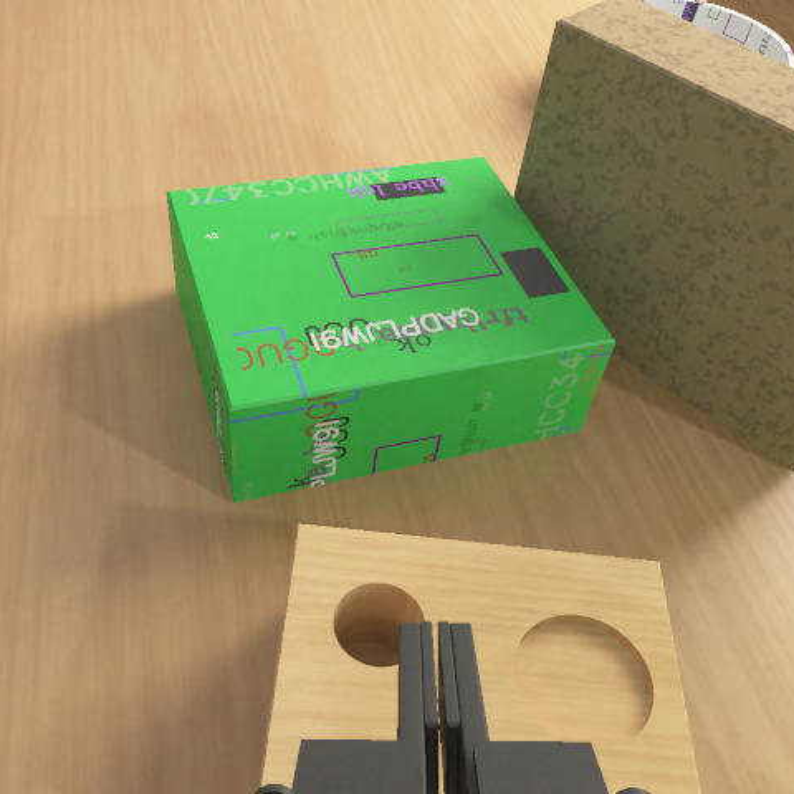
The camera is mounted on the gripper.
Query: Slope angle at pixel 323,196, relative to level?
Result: 0°
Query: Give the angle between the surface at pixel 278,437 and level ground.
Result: 90°
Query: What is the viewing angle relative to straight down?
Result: 43°
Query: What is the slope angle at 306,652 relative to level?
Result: 0°
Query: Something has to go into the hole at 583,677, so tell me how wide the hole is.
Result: 1.1in
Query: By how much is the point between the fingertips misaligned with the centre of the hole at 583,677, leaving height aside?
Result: 1.7in
